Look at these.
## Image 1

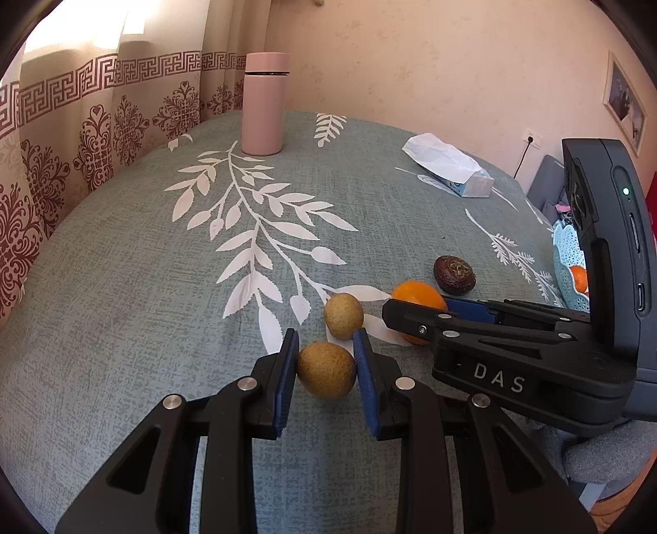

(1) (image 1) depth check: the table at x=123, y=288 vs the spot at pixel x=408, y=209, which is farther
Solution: the spot at pixel x=408, y=209
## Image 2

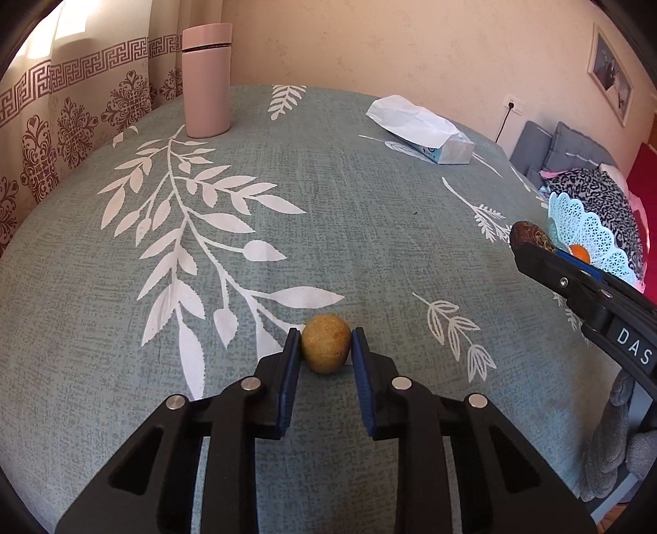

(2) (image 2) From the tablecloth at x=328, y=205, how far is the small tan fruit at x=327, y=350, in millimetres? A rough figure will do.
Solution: 134 mm
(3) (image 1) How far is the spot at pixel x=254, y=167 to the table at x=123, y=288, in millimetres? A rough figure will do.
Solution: 222 mm
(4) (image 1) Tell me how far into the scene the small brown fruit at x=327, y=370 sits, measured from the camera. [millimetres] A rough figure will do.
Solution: 102 mm
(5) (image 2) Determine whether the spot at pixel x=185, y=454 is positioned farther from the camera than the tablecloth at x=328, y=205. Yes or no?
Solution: no
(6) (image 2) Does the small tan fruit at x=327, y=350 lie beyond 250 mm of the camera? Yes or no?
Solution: no
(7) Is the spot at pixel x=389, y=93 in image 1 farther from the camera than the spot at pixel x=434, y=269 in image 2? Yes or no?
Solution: yes
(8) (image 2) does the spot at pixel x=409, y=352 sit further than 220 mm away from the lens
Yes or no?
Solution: no
